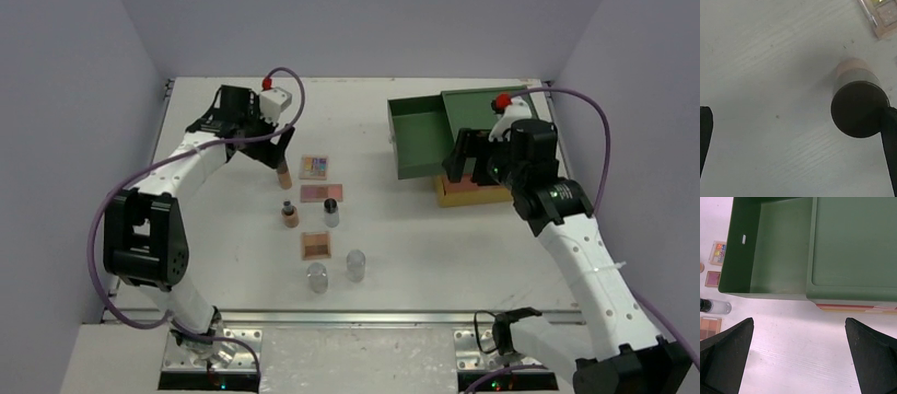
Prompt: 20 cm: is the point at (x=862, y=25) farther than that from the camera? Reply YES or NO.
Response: YES.

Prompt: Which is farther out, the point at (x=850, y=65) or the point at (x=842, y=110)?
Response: point at (x=850, y=65)

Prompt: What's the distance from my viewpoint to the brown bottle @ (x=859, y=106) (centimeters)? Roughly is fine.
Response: 15

